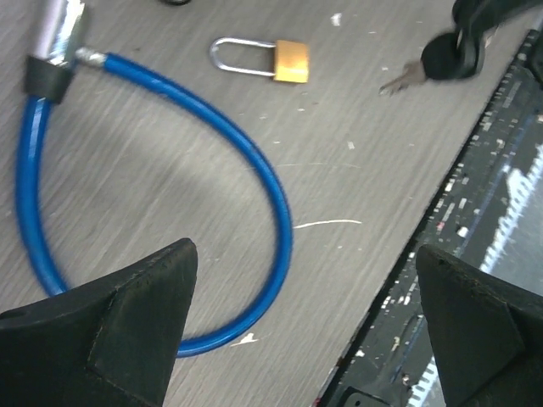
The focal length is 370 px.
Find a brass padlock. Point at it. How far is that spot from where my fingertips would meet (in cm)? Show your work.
Where the fingertips would meet: pixel (304, 249), depth ~ 14.9 cm
Brass padlock: pixel (291, 51), depth ~ 28.0 cm
Forward = object depth - fingertip depth = 28.0 - 14.9 = 13.1 cm
Right of the fingertips ~ -1.2 cm
Down from the fingertips ~ -13.6 cm
Straight-line distance = sqrt(forward**2 + right**2 + down**2) = sqrt(13.1**2 + (-1.2)**2 + (-13.6)**2) = 18.9 cm
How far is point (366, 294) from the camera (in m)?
0.364
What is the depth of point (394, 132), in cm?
35.2
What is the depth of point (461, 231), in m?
0.414
